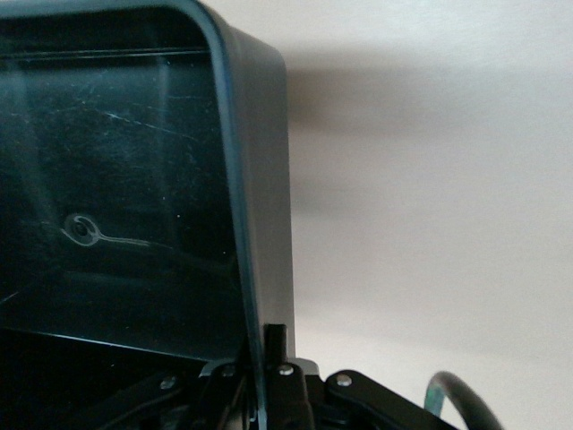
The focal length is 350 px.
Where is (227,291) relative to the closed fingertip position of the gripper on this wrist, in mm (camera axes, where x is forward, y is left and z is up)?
(95, 35, 4)

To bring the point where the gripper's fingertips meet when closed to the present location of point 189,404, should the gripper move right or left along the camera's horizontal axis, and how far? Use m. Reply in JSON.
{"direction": "left", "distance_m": 0.018}

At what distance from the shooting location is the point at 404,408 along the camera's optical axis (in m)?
0.095

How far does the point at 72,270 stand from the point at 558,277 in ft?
1.351

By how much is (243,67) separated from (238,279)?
0.187 metres

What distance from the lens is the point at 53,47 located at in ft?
0.641

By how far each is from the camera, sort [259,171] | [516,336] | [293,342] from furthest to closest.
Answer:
[516,336]
[293,342]
[259,171]

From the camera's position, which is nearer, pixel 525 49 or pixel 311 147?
pixel 525 49

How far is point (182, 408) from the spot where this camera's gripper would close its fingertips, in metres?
0.062

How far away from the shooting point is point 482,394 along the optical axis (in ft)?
1.225

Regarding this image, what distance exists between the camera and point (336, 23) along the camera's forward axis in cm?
25.5

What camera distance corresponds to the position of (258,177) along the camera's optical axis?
0.108 meters

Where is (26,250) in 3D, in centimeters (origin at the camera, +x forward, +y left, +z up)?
(28.3, 21.7, -2.8)

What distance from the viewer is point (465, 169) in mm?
278

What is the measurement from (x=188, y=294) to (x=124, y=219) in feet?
0.240

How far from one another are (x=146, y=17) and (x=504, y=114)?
0.253 metres

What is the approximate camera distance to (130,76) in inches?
8.20

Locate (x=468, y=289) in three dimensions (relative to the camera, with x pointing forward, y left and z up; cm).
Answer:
(32.3, -16.9, -6.9)

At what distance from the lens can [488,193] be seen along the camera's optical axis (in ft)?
0.923

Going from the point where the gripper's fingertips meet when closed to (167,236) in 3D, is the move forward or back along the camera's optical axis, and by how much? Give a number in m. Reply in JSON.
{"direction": "forward", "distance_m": 0.088}

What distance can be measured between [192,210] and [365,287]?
0.196m

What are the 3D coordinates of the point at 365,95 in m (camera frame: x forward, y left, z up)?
(0.272, -0.060, 0.095)

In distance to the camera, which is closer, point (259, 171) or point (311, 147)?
point (259, 171)

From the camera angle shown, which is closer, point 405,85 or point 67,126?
point 67,126

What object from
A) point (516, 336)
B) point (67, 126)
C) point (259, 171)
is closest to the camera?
point (259, 171)

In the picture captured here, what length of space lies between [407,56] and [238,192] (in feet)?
0.716

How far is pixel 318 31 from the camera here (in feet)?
0.853
